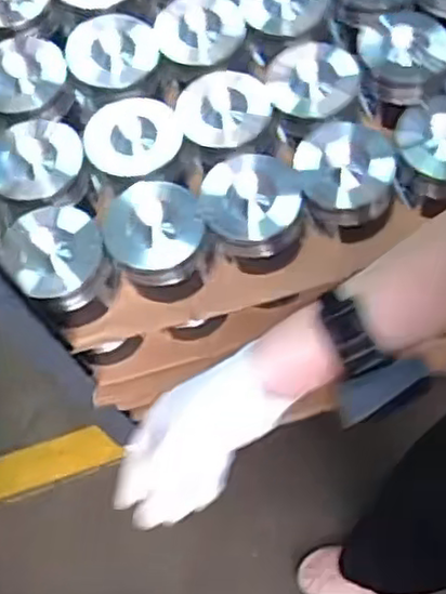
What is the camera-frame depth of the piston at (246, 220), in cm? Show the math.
Opposite edges: (252, 153), (252, 273)
Actual size parallel to the image plane ≈ 14.3 cm
Apparent size = 273 − 153 = 120 px
Focal length ≈ 720 px
Distance from the camera = focal length × actual size ÷ apparent size = 720 × 14.3 ÷ 120 = 85.8 cm
